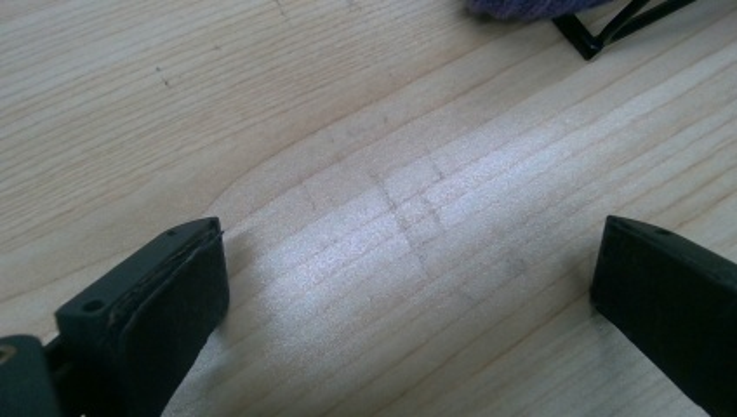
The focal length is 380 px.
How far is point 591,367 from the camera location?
0.304 feet

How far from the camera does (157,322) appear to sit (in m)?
0.062

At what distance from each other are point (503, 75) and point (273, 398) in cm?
11.2

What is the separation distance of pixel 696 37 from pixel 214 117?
15.2 cm

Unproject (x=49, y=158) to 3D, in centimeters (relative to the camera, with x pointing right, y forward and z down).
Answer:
(-9.5, 11.2, -1.5)

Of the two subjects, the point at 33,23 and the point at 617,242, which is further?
the point at 33,23

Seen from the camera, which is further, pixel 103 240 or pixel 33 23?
pixel 33 23

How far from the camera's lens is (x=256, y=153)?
0.363 ft

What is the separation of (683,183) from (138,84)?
16.5 centimetres

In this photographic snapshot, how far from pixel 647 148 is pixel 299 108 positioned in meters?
0.103

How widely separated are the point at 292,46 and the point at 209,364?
3.79 inches

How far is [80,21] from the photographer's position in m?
0.124

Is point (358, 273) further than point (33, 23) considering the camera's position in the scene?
No

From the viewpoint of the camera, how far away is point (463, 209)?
10.5 centimetres

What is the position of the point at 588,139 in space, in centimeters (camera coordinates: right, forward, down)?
(6.4, 10.9, -2.0)

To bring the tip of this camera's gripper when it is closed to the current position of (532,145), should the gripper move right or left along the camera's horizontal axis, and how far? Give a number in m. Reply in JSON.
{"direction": "right", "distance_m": 0.038}

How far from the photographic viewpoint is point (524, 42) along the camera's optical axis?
0.119 metres

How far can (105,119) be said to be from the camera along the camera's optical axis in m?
0.115

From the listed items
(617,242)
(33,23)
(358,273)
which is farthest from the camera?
(33,23)

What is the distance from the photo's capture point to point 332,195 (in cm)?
10.7

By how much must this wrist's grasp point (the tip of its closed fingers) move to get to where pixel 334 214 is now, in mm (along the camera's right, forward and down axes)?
(-19, -8, -6)

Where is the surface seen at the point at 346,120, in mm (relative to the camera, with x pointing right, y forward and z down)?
(-7, 113, -26)

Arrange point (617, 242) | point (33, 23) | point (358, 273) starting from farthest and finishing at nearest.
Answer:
1. point (33, 23)
2. point (358, 273)
3. point (617, 242)

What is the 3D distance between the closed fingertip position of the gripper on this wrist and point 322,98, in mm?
48

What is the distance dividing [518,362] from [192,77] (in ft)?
0.410

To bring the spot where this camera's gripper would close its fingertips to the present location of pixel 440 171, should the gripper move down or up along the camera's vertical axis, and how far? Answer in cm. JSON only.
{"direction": "up", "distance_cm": 1.8}

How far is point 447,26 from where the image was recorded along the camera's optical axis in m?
0.121
